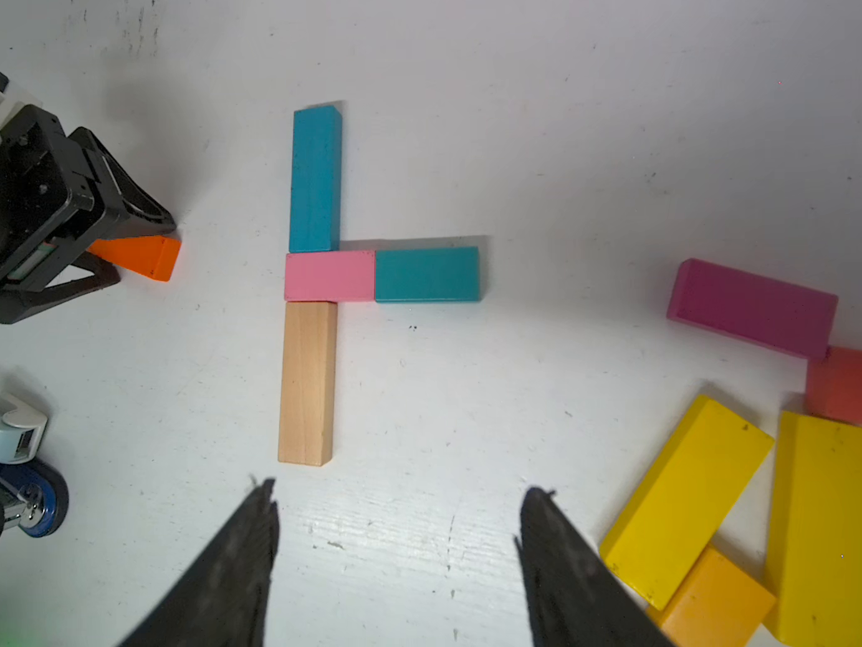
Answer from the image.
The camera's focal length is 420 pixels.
The magenta block @ x=753, y=308 lies at roughly 19.6 cm from the camera.
The magenta block @ x=753, y=308 measures 2.9 cm across.
Measured point to point, the short teal block @ x=428, y=274 and the magenta block @ x=753, y=308 are 15.4 cm apart.
